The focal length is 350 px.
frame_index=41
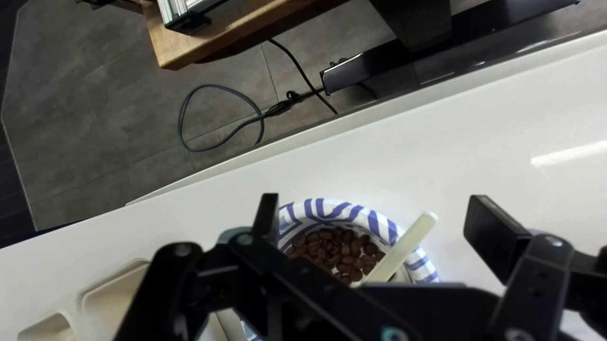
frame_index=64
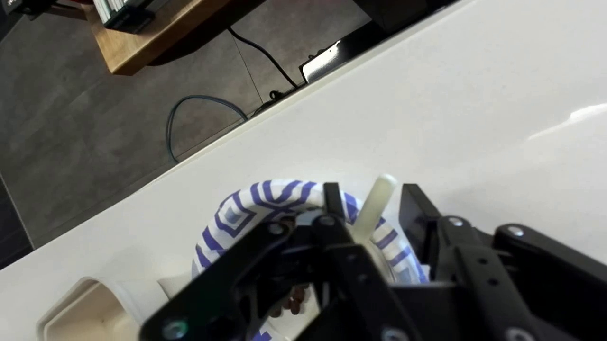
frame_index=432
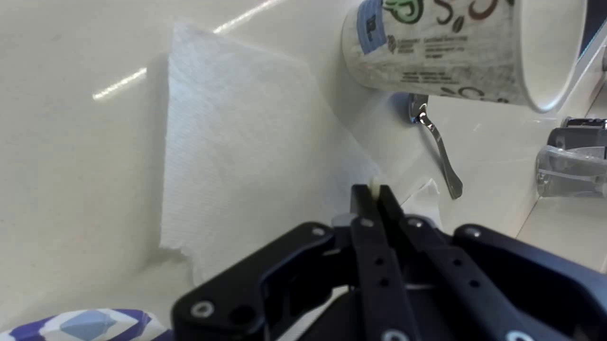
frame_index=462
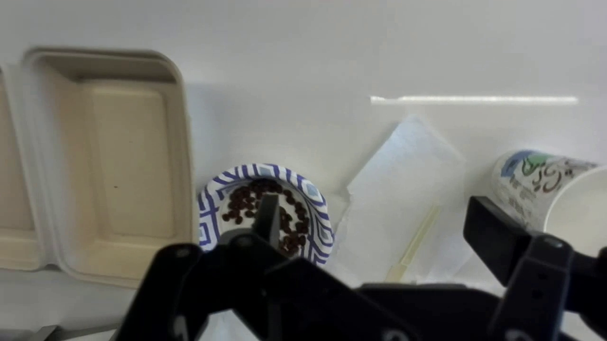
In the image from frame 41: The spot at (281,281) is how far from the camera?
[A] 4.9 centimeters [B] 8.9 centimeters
[B]

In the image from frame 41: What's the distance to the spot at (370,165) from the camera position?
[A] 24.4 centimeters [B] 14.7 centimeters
[A]

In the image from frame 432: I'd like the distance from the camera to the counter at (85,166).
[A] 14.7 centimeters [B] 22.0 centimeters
[A]

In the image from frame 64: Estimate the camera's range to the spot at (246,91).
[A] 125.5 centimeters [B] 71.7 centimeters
[A]

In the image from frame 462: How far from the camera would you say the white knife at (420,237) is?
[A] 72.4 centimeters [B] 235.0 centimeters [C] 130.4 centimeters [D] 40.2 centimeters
[D]

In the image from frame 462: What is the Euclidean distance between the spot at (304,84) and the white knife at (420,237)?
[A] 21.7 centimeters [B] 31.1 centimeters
[A]

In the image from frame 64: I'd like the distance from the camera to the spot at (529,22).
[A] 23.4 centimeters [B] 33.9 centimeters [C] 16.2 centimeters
[C]

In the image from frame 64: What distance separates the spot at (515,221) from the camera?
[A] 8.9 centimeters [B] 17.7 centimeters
[B]

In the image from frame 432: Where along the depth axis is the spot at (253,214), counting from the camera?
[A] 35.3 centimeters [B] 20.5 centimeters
[B]

